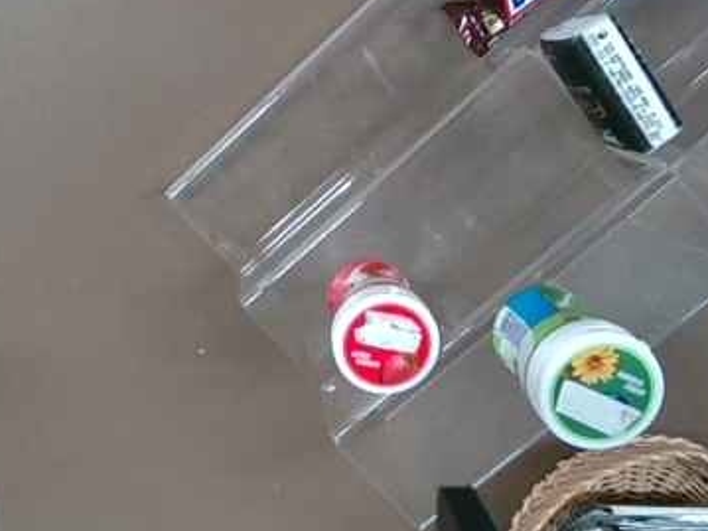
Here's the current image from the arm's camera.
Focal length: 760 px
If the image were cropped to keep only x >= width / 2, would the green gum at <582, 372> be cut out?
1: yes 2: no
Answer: 2
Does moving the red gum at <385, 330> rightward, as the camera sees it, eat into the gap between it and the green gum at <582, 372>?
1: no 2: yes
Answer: 2
